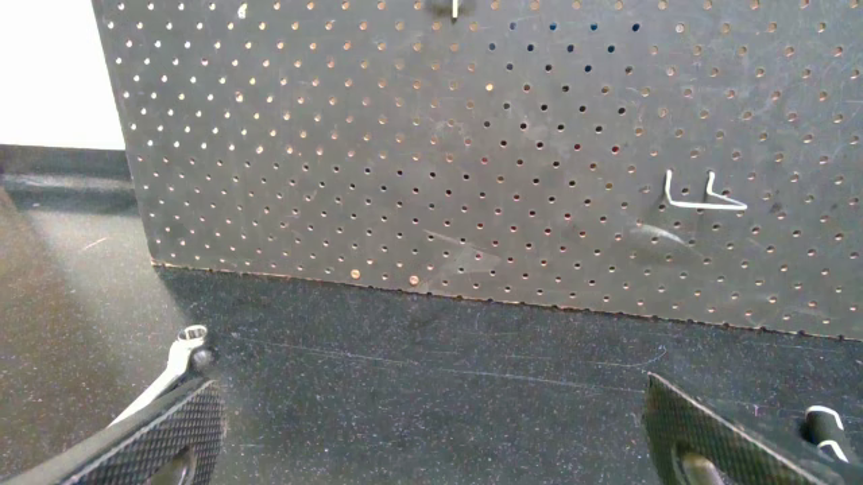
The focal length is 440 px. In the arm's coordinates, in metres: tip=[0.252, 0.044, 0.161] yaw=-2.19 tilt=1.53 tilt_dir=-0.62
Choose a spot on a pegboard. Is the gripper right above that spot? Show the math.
Pegboard: at (382, 146)
Going straight down, the gripper lands: below the image
Offset right in the image ≈ -0.048 m
Offset up in the image ≈ 0.260 m
Image right, in the arm's axes = (cos(yaw), sin(yaw)) = (cos(-2.19), sin(-2.19)) = (-0.580, -0.814)
Image up, in the arm's axes = (-sin(yaw), cos(yaw)) = (0.814, -0.580)
Move = offset right × image right + offset up × image up = -0.048 × (-0.580, -0.814) + 0.260 × (0.814, -0.580) = (0.239, -0.112) m
Target = tip + move = (0.252, 0.044) + (0.239, -0.112) = (0.491, -0.068) m
Length of the move = √(0.239² + (-0.112)²) = 0.264 m
Lined up (within 0.02 m)? 0.264 ≥ 0.02, so no
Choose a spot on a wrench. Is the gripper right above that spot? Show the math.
Wrench: at (186, 344)
Going straight down, the gripper lands: below the image
Offset right in the image ≈ -0.184 m
Offset up in the image ≈ 0.166 m
Image right, in the arm's axes = (cos(yaw), sin(yaw)) = (cos(-2.19), sin(-2.19)) = (-0.580, -0.814)
Image up, in the arm's axes = (-sin(yaw), cos(yaw)) = (0.814, -0.580)
Move = offset right × image right + offset up × image up = -0.184 × (-0.580, -0.814) + 0.166 × (0.814, -0.580) = (0.242, 0.053) m
Target = tip + move = (0.252, 0.044) + (0.242, 0.053) = (0.494, 0.097) m
Length of the move = √(0.242² + 0.053²) = 0.248 m
Lined up (within 0.02 m)? 0.248 ≥ 0.02, so no
